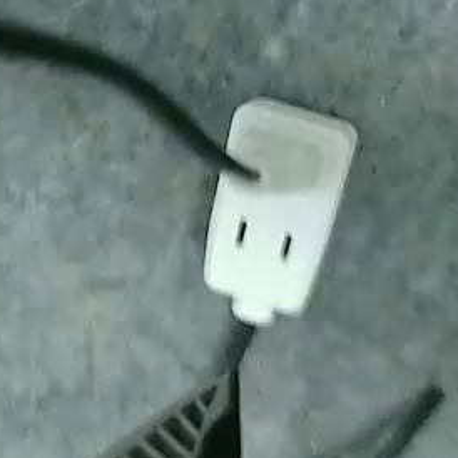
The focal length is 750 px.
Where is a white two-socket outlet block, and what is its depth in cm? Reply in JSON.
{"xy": [269, 224], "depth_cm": 19.2}
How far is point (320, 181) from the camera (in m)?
0.19
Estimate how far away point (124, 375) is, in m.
0.23
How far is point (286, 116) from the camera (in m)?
0.18
